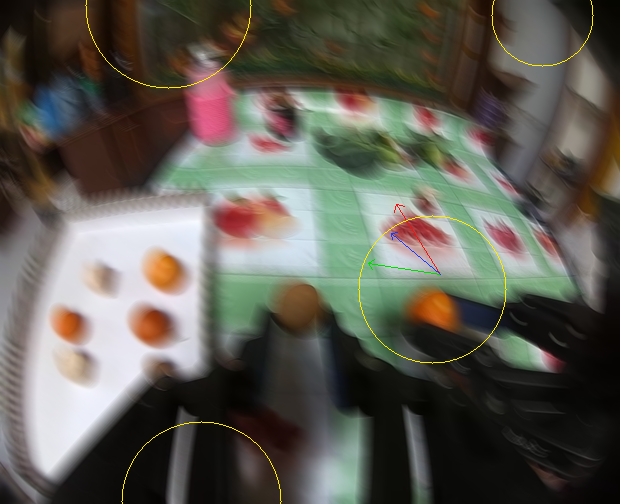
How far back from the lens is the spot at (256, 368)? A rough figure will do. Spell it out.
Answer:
Eight centimetres.
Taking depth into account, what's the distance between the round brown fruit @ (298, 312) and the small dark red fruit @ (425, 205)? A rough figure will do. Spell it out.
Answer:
Twenty-six centimetres.
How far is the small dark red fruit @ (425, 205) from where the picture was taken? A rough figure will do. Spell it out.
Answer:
Twenty-eight centimetres.
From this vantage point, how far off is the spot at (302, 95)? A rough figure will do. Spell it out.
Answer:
Forty-seven centimetres.
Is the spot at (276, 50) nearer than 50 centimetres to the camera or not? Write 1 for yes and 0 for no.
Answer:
0
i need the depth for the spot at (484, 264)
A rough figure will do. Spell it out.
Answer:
Twenty-four centimetres.
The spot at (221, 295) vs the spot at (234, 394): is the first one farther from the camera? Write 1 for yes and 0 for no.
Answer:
1
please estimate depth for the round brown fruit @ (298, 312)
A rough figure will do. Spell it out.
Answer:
Eleven centimetres.
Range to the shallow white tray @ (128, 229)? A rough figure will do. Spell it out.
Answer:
Twenty-three centimetres.
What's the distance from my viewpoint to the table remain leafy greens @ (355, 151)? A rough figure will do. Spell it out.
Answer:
Thirty-four centimetres.
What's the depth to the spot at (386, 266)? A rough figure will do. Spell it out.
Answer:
Twenty-three centimetres.
